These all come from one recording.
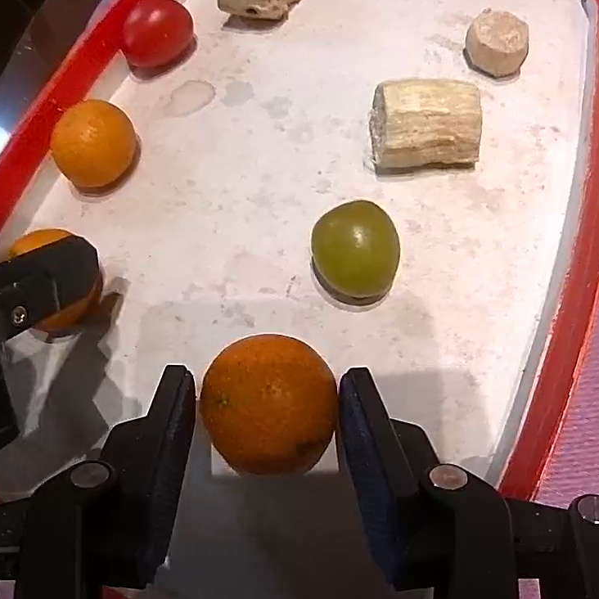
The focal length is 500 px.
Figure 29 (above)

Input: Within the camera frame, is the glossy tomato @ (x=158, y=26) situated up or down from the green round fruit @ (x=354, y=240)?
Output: up
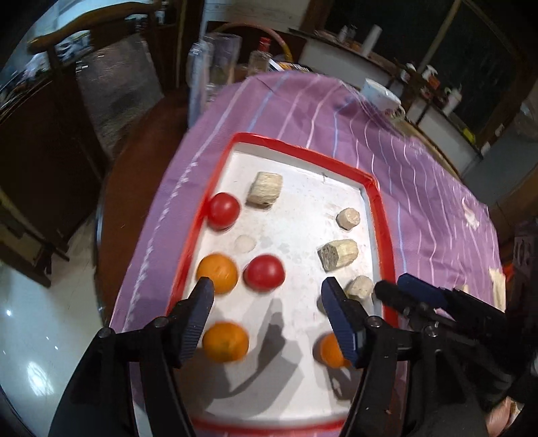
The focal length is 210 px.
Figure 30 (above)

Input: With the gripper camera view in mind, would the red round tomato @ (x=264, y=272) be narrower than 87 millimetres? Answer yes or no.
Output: Yes.
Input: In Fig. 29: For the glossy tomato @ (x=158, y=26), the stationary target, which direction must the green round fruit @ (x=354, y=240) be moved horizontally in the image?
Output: left
